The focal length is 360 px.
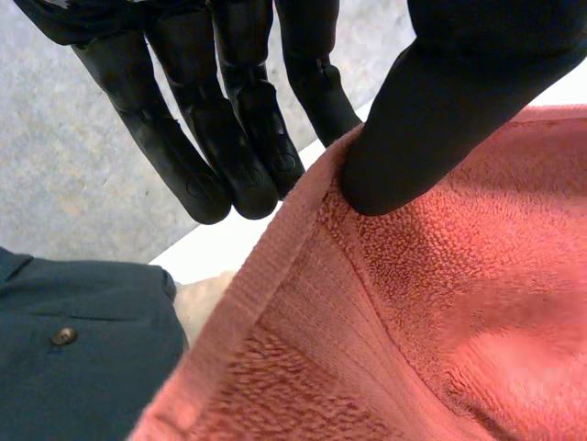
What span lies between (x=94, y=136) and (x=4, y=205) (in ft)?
0.521

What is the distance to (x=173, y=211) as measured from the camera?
625 millimetres

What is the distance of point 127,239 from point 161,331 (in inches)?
13.95

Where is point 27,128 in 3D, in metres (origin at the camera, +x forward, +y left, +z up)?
(0.503, 0.375, 0.134)

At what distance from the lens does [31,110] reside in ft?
1.638

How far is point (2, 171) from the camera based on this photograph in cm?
50.1

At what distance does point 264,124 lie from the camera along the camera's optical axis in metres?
0.132

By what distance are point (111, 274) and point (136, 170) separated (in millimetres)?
279

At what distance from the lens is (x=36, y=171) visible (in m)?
0.520

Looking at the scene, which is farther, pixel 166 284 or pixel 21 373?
pixel 166 284

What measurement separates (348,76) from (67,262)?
60.6 centimetres

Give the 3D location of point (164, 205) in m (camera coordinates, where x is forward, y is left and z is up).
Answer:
(0.616, 0.222, 0.031)

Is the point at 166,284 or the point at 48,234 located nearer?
the point at 166,284

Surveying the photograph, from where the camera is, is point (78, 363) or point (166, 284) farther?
point (166, 284)

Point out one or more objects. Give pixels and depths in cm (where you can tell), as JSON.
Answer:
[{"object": "dark garment", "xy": [83, 359], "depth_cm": 25.6}, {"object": "orange towel", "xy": [413, 304]}]

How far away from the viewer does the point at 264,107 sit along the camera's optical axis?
132mm

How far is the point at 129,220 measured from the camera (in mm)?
598

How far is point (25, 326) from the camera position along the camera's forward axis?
10.63 inches
